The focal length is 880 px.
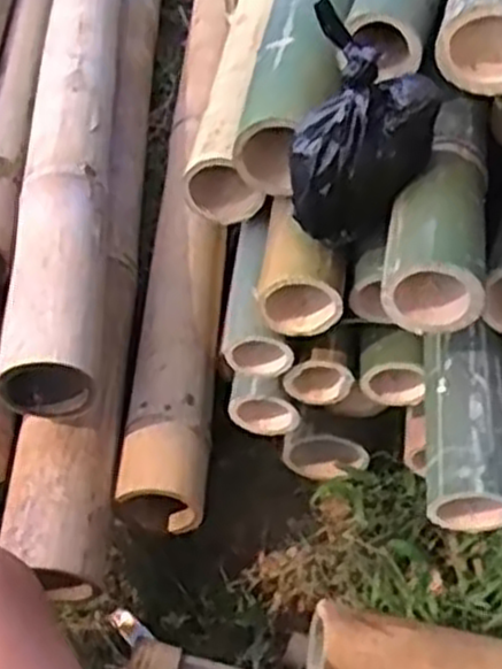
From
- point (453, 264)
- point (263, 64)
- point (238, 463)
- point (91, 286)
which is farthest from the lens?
point (238, 463)

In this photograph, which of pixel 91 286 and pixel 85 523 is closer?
pixel 85 523

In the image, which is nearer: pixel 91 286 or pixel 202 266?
pixel 91 286

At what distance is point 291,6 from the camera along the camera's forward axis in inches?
29.63

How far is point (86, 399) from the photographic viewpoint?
732 millimetres

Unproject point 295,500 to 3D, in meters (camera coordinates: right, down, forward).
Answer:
(0.044, 0.167, 0.895)

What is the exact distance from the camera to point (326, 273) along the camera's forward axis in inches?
25.17

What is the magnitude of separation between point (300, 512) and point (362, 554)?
7.5cm

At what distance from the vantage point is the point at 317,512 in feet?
2.92

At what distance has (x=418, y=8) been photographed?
65.1cm

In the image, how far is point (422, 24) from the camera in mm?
648

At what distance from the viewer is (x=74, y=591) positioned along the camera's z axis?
0.74 metres

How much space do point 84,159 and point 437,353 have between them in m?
0.39

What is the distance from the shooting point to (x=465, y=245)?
0.58m

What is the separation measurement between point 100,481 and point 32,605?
0.21m

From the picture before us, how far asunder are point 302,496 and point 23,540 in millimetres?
310

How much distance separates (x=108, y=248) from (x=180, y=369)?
13.5 centimetres

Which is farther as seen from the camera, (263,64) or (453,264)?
(263,64)

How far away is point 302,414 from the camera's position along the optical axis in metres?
0.80

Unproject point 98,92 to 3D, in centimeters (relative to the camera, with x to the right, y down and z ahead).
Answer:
(-16.0, -25.3, 91.6)

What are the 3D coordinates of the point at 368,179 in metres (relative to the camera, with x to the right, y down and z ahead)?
(0.079, -0.105, 0.611)

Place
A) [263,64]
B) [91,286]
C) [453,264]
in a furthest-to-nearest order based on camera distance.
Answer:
[91,286]
[263,64]
[453,264]

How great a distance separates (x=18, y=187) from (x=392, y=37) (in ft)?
1.31
